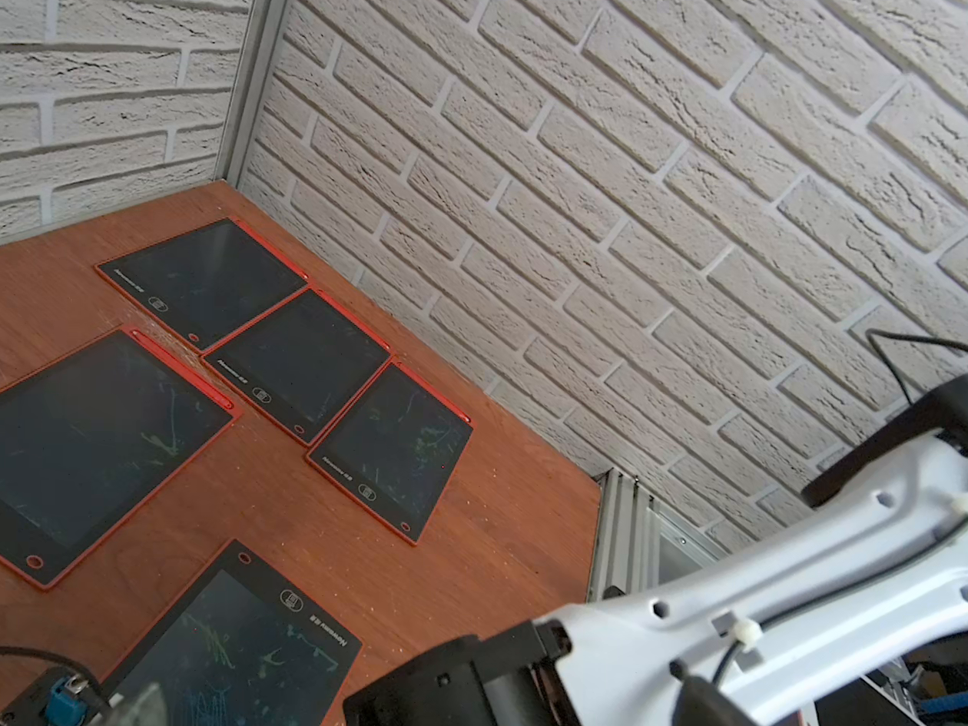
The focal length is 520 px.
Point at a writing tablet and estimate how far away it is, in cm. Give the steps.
Location: (54, 456)
Edge pixels: (10, 384), (128, 514)
Apparent size = √((128 - 10)² + (514 - 384)²) = 176 px
Real size ≈ 14.5 cm
Depth = focal length · real size / apparent size = 520 · 14.5 / 176 = 42.8 cm
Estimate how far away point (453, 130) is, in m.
0.627
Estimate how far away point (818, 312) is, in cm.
57.6
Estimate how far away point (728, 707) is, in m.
0.083
